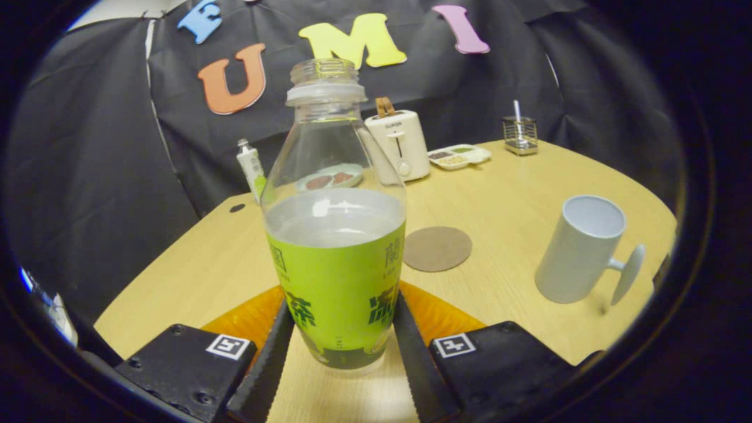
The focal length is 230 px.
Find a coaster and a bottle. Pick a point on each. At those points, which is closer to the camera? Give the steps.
Coaster: pixel (438, 246), depth ≈ 27.1 cm
Bottle: pixel (334, 193), depth ≈ 8.5 cm
Compare the depths: 8.5 < 27.1
Answer: bottle
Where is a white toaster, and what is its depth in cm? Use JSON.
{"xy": [394, 129], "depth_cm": 46.1}
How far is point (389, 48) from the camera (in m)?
0.602
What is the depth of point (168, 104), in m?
0.662
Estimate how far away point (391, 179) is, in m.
0.095
